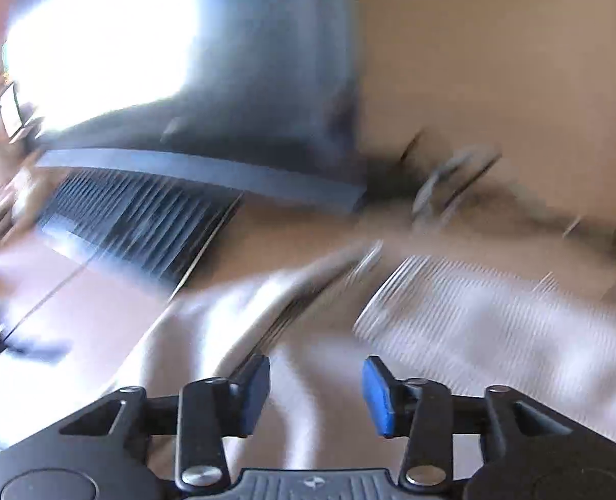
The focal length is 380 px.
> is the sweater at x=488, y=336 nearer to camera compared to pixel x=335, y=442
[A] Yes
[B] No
B
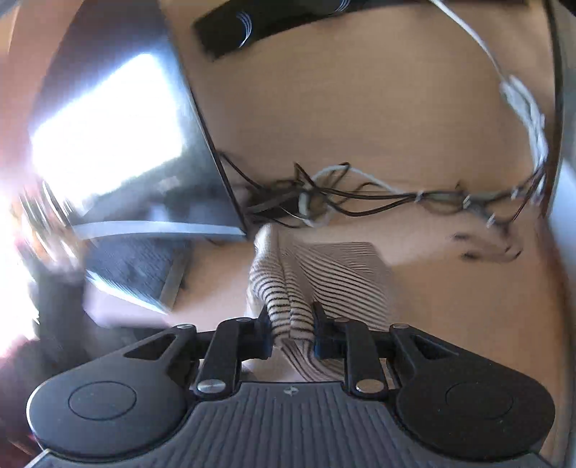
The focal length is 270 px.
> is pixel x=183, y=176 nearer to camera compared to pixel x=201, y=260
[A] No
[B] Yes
B
